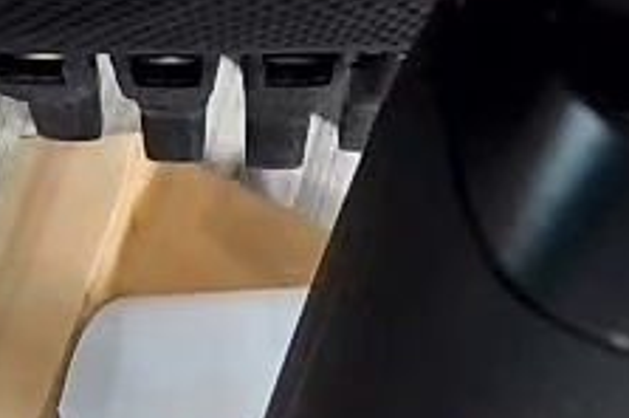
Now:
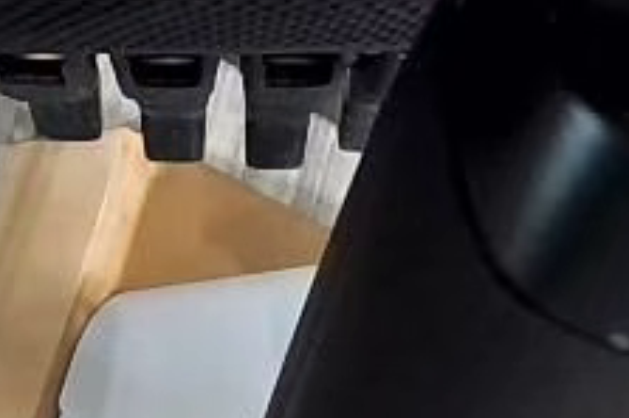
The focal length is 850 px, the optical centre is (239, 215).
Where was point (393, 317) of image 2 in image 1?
on the gripper
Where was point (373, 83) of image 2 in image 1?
on the gripper
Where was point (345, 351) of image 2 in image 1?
on the gripper
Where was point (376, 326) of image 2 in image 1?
on the gripper
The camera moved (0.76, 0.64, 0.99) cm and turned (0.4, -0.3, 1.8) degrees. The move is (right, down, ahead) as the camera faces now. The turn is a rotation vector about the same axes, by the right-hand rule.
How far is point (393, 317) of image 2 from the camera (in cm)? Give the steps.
Match in image 1: it moves with the camera, so can't triangulate
Estimated depth ≈ 7.0 cm
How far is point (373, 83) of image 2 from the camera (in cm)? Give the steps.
Match in image 1: it moves with the camera, so can't triangulate
Estimated depth ≈ 14.9 cm
